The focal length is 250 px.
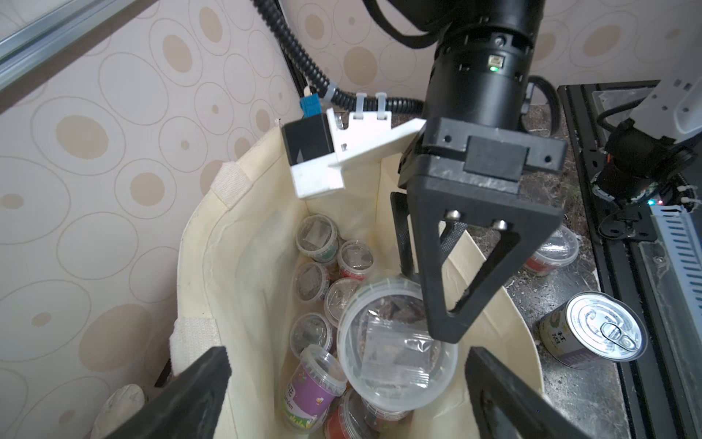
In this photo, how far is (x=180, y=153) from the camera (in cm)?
50.4

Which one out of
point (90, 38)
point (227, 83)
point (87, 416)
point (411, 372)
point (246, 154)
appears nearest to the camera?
point (411, 372)

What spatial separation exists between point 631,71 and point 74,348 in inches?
47.53

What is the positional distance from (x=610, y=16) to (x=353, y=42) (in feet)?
1.84

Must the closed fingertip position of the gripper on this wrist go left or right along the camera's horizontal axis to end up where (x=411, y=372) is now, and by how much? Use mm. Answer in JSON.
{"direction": "right", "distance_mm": 36}

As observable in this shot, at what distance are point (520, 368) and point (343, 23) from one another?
77.7 centimetres

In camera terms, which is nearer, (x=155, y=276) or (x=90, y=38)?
(x=90, y=38)

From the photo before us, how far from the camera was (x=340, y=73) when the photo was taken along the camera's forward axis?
2.520 ft

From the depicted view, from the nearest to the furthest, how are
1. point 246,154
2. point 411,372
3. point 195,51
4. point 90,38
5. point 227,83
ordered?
point 411,372, point 246,154, point 90,38, point 195,51, point 227,83

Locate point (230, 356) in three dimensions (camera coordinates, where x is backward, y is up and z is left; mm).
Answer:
(-205, -107, 99)

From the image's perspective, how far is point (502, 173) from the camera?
0.11 m

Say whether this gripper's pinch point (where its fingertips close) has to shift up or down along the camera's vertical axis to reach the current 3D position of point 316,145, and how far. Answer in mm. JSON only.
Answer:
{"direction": "up", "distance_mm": 93}

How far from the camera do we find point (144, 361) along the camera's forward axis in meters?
0.48

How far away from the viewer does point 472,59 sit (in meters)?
0.13

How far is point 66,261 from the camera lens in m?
0.36

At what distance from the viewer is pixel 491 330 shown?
0.22 meters

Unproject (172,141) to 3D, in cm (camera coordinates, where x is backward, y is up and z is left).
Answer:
(-48.6, 14.4, 34.9)

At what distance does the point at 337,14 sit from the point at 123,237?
2.246 feet

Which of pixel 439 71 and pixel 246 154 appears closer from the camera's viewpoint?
pixel 439 71

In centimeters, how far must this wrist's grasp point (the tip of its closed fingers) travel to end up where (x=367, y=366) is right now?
5.8

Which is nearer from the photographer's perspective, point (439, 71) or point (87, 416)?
point (439, 71)

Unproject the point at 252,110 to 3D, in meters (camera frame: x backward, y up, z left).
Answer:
(-0.664, 0.274, 0.258)

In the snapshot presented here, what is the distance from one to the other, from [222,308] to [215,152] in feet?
1.49

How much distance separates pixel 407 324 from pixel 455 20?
0.541 ft

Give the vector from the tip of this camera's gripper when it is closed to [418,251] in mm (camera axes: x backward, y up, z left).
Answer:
(-28, 35, -35)

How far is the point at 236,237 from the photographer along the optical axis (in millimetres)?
295

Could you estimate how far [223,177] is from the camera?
0.26m
